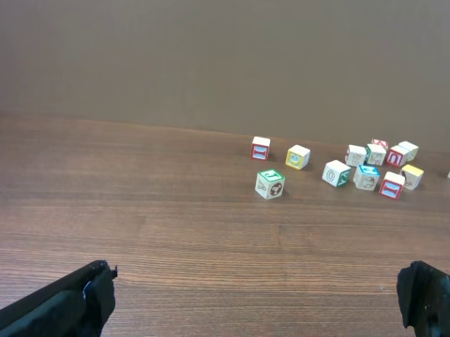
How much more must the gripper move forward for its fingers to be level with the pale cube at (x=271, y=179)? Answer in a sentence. Counting only the direction the gripper points, the pale cube at (x=271, y=179) is ahead of the jaw tips by 0.307 m.
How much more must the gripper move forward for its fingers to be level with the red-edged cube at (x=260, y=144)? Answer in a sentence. Counting only the direction the gripper points, the red-edged cube at (x=260, y=144) is ahead of the jaw tips by 0.420 m.
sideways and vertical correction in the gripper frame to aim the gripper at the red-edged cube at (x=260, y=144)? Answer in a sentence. To line the gripper up with the red-edged cube at (x=260, y=144) in its own frame, it should move 0.004 m to the left and 0.121 m down.
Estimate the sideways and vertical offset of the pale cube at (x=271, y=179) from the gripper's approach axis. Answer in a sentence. To center the pale cube at (x=271, y=179) on the tool axis, the gripper moves 0.013 m to the right and 0.129 m down.
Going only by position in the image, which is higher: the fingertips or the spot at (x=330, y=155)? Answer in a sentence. The spot at (x=330, y=155) is higher in the image.
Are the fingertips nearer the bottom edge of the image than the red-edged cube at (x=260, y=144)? Yes.
